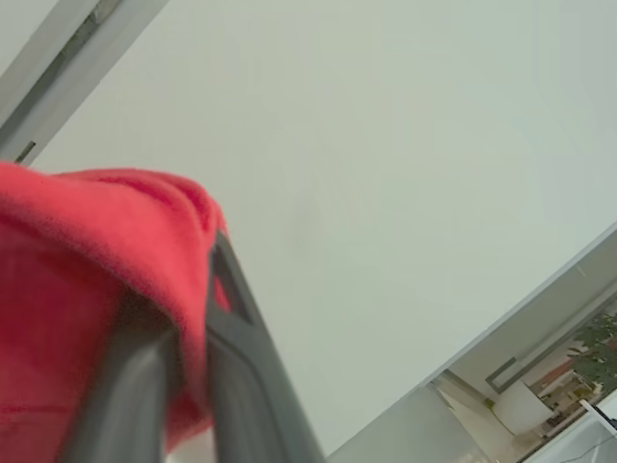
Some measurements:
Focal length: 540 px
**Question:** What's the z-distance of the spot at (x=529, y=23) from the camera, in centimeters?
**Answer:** 78.4 centimeters

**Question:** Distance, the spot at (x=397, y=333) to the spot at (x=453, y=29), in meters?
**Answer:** 0.589 meters

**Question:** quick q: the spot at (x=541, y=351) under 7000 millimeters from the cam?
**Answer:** yes

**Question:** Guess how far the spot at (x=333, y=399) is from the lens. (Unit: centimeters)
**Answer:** 115.5 centimeters

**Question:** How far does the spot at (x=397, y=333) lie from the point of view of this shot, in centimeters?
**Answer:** 110.9 centimeters

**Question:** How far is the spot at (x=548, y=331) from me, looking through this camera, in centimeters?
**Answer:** 474.0 centimeters

